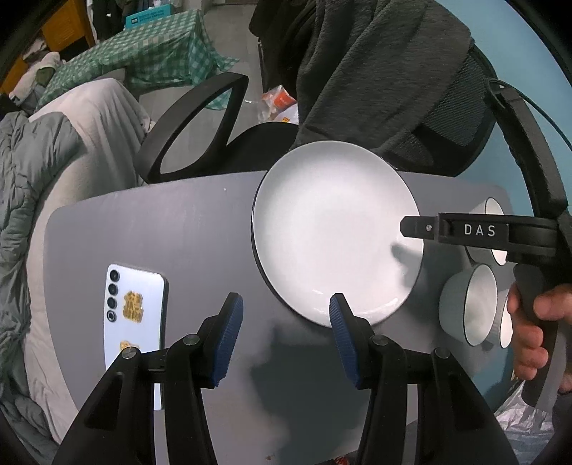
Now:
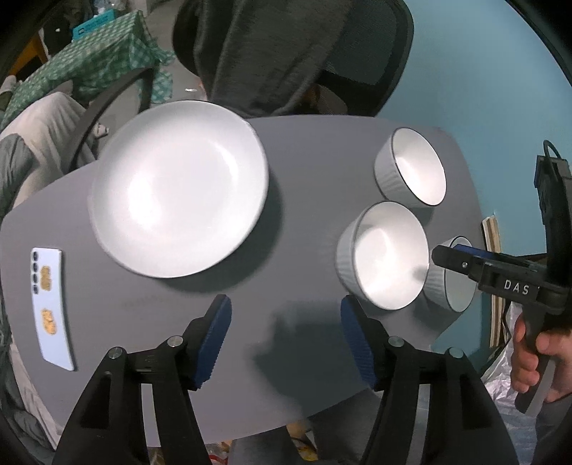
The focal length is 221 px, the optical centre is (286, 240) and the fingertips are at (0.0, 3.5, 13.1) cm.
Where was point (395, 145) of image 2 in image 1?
[486, 213]
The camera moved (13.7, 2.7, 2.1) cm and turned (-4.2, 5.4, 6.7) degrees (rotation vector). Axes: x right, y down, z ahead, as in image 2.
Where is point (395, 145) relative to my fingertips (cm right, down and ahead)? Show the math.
In image 1: (486, 213)
Lens distortion: too large to triangulate
Depth by eye ≈ 26.0 cm
Right of the camera ≈ 15.2 cm
Down from the camera ≈ -13.3 cm
Offset = (right, down, depth) - fingertips = (15.2, -13.3, 26.0) - (0.0, 3.5, 13.1) = (15.2, -16.8, 12.9) cm
Between the fingers? no
